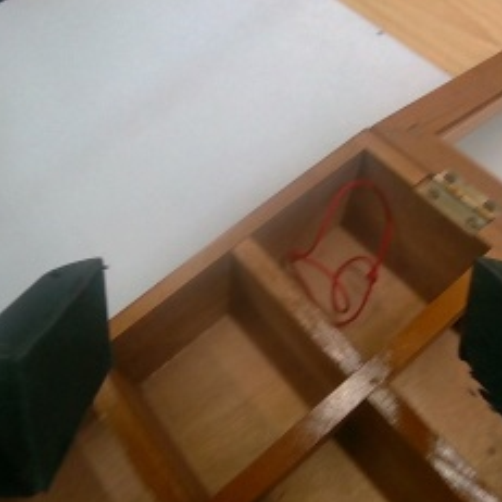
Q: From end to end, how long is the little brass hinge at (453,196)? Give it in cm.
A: 2.5 cm
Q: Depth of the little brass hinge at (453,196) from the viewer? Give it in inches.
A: 6.4 in
